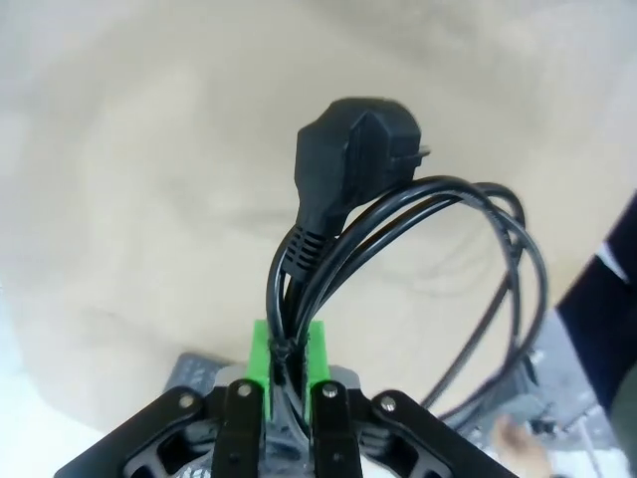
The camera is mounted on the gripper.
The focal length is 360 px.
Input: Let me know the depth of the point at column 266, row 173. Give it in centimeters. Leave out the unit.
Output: 27.5
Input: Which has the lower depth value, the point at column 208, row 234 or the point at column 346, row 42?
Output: point at column 346, row 42
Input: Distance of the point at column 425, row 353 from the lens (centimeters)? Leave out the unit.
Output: 33.1
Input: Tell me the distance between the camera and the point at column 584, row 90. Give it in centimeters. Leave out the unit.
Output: 17.8
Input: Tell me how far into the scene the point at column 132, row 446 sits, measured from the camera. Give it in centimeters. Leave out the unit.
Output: 7.3
